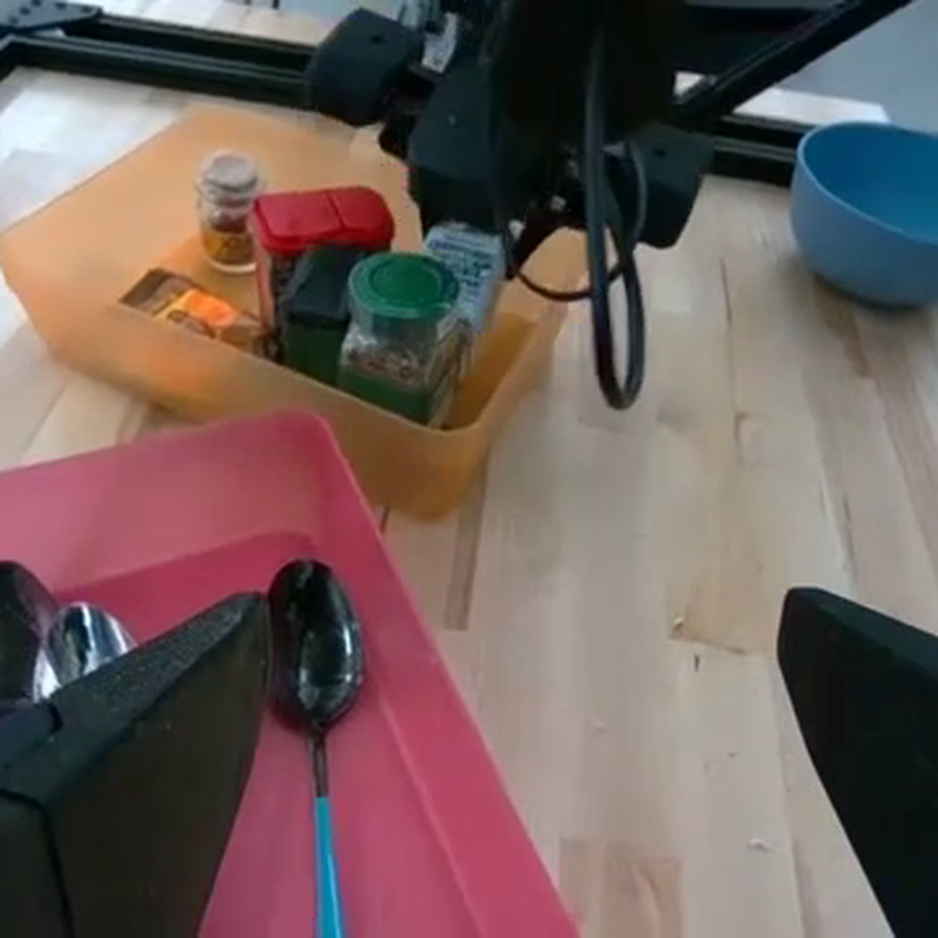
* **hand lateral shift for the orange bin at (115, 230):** 198 millimetres to the left.
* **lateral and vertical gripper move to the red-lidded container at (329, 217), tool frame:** 70 millimetres to the left; 34 millimetres up.
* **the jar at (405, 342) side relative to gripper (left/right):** Left.
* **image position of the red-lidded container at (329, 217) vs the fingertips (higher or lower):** Higher.
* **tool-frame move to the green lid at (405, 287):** 29 millimetres to the left; 11 millimetres up; 247 millimetres forward.
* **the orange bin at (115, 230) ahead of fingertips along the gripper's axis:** 389 millimetres.
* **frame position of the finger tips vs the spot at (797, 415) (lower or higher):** Lower.
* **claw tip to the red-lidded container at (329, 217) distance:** 341 millimetres.
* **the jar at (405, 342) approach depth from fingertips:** 236 millimetres.
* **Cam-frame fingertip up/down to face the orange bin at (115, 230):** Up.
